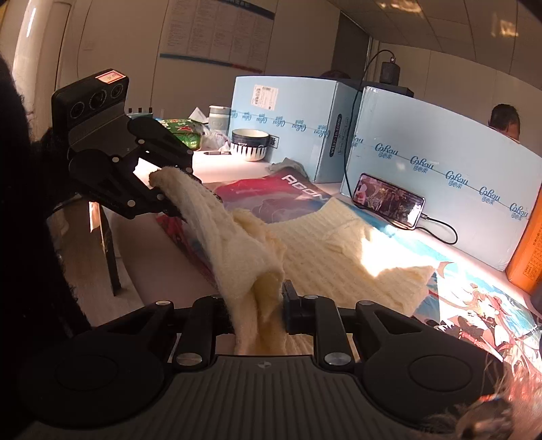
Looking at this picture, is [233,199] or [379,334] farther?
[233,199]

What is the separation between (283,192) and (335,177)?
0.748ft

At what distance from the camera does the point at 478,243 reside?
1.291 feet

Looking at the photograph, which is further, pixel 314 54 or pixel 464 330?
pixel 314 54

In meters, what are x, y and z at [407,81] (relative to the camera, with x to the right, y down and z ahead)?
(2.293, -2.293, 3.038)

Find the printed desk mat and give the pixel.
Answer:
[474, 305]

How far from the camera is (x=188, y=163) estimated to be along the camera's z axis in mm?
245

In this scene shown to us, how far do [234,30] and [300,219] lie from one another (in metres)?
2.37

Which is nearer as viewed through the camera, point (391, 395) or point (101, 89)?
point (391, 395)

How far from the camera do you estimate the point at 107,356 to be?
0.05m

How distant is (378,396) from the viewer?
42mm

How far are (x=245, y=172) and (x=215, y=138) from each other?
30.3 centimetres

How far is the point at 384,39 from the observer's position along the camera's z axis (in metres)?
2.95

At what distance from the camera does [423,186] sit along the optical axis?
1.479 ft

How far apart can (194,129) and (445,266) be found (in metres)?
0.77

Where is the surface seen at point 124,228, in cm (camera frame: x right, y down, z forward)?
(-18.9, 0.3, 31.3)

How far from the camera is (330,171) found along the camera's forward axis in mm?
646

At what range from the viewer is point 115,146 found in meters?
0.21
